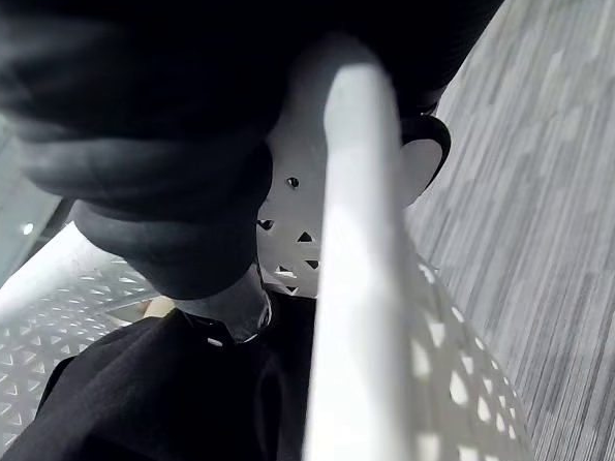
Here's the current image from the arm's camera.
What's the range from the camera to the point at (482, 375)?
[A] 6.1 centimetres
[B] 13.3 centimetres
Answer: [A]
Of the point at (325, 173) and the point at (174, 207), which sits deeper in the scene?
[A] the point at (174, 207)
[B] the point at (325, 173)
Answer: [B]
What distance separates the point at (515, 114) from the camera?
[A] 104.4 centimetres
[B] 62.6 centimetres
Answer: [A]
What depth does the camera see the point at (312, 410) at?
[A] 1.2 centimetres
[B] 2.6 centimetres
[C] 3.9 centimetres
[D] 1.7 centimetres
Answer: [C]
What depth does the camera see the point at (407, 460) at?
[A] 3.8 centimetres
[B] 6.5 centimetres
Answer: [A]
So how far away from us is the point at (516, 298) in this picture?
[A] 163.7 centimetres
[B] 15.6 centimetres
[C] 74.7 centimetres
[D] 34.1 centimetres
Answer: [C]
